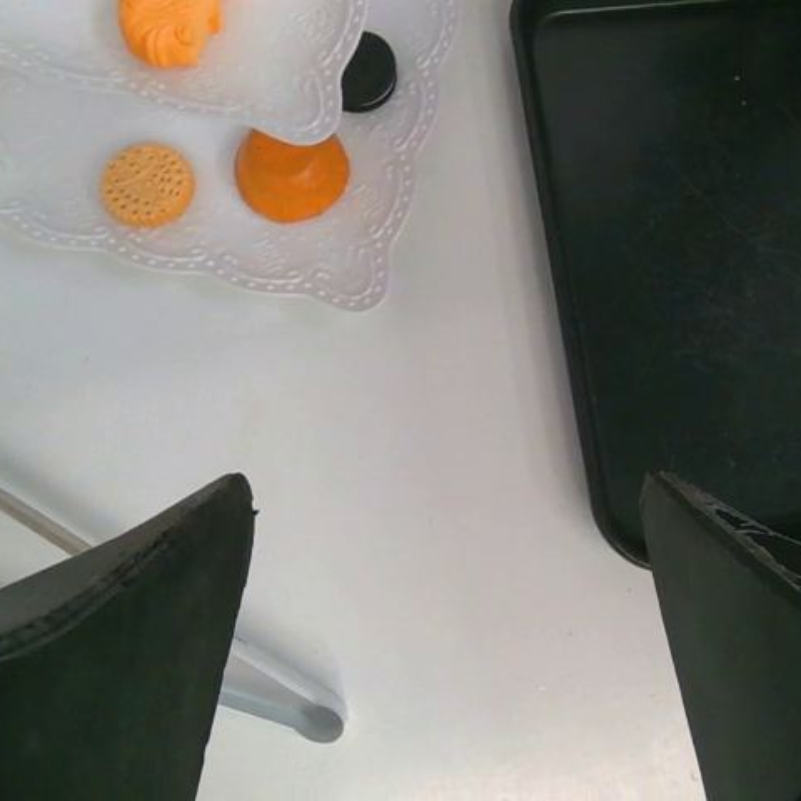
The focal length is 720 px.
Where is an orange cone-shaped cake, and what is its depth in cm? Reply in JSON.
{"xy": [292, 176], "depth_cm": 37.7}
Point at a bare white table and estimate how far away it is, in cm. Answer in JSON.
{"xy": [446, 367], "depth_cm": 38.7}
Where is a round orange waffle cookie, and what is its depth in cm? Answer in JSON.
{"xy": [147, 184], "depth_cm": 38.1}
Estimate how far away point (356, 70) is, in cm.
40.3
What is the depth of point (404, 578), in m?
0.367
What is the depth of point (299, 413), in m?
0.379
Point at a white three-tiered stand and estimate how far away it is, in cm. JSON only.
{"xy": [12, 201], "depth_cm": 38.3}
